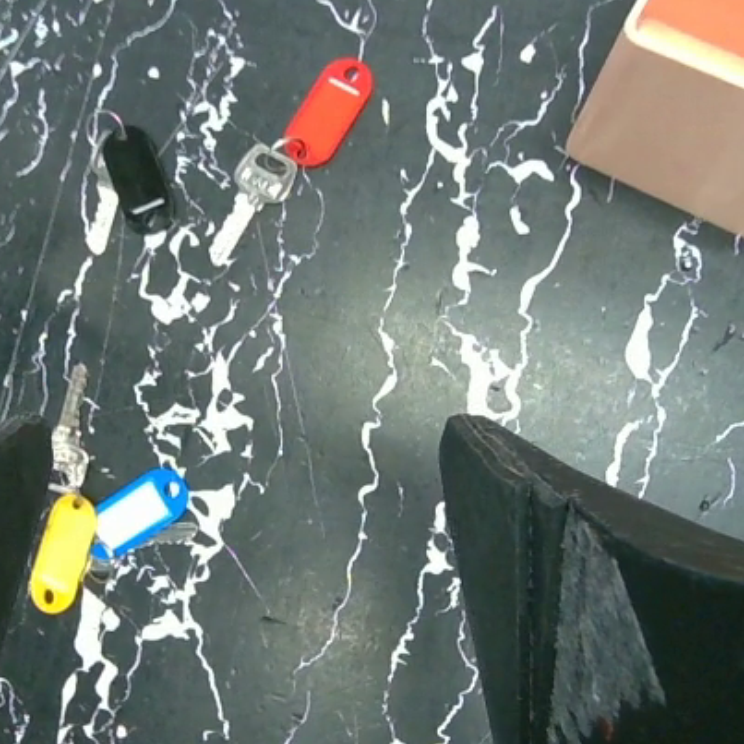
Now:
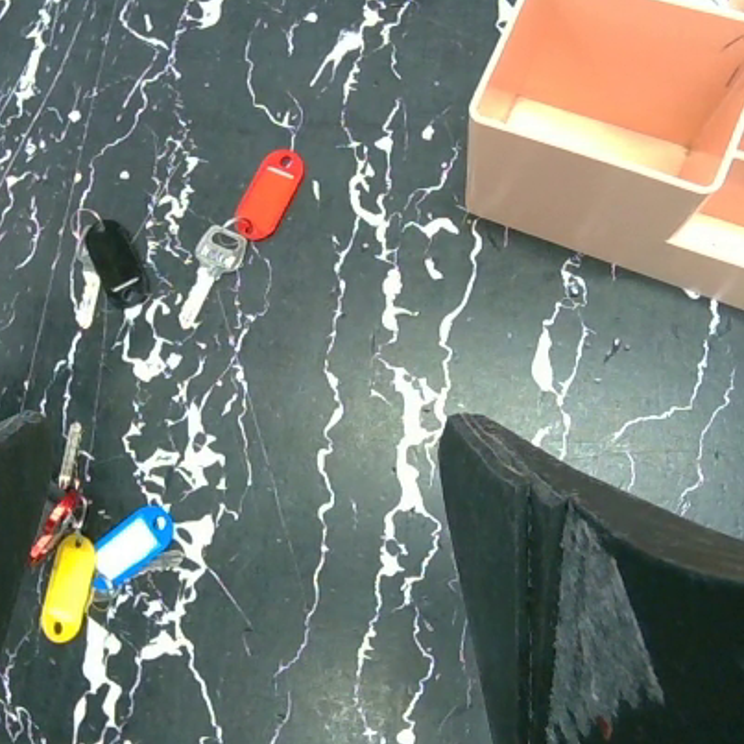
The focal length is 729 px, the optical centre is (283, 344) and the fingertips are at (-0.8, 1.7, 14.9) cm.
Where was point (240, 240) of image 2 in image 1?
[290, 165]
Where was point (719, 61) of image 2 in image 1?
out of view
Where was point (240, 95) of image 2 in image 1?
out of view
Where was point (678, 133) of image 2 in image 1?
out of view
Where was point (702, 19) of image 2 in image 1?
out of view
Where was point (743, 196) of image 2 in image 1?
out of view
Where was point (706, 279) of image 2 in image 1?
out of view
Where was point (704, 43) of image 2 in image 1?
out of view
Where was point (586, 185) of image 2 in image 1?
[726, 135]
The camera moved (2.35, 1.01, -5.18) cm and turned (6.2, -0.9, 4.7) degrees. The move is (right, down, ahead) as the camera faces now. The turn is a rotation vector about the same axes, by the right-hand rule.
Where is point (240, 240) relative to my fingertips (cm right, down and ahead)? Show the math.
Match in image 1: (290, 165)
Lens distortion: small
With the camera's turn undone = (290, 165) rotated by (-6.2, 0.9, -4.7) degrees = (290, 246)
Disparity in x = 290 − 240 = 50 px
Pixels from centre = 290 − 283 = 7 px
Depth = (focal length × move right − pixels from centre × move ahead) ÷ disparity = (729 × 2.35 − 7 × (-5.18)) ÷ 50 = (1713.15 − (-36.26)) ÷ 50 = 1749.41 ÷ 50 = 35.0 cm
Right of the camera = (x − centre x) × depth ÷ focal length = (240 − 283) × 35.0 ÷ 729 = -2.1 cm
Down from the camera = (y − centre y) × depth ÷ focal length = (240 − 344) × 35.0 ÷ 729 = -5.0 cm
Offset = (right, down, depth) − fingertips = (-2.1, -5.0, 35.0) − (-0.8, 1.7, 14.9) = (-1.3, -6.7, 20.1) cm
Between the fingers? no
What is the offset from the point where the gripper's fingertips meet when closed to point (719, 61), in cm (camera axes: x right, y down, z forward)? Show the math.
Match in image 1: out of view, so can't triangulate
Estimated depth ≈ 25.9 cm
Right of the camera ≈ 15.7 cm
Down from the camera ≈ -10.2 cm
Offset = (right, down, depth) − fingertips = (15.7, -10.2, 25.9) − (-0.8, 1.7, 14.9) = (16.5, -11.9, 11.0) cm
Between the fingers? no
